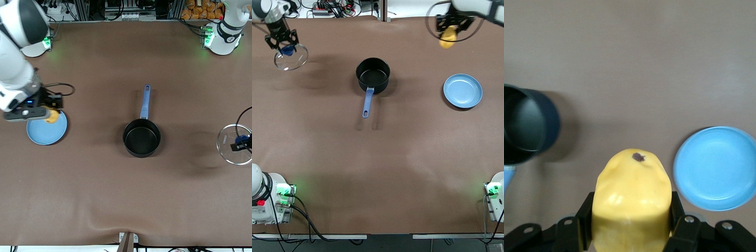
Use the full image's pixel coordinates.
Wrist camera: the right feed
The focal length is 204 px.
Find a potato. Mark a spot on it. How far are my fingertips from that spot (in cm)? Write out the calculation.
Where the fingertips would meet: at (633, 200), depth ≈ 16.4 cm
Potato: at (630, 201), depth ≈ 12.2 cm
Forward = object depth - fingertip depth = 12.2 - 16.4 = -4.2 cm
Right of the fingertips ≈ 0.1 cm
Down from the fingertips ≈ -1.4 cm
Total distance = √(forward² + right² + down²) = √((-4.2)² + 0.1² + (-1.4)²) = 4.4 cm
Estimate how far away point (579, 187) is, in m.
0.51
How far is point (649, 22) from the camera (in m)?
0.45
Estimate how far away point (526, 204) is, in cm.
52.3
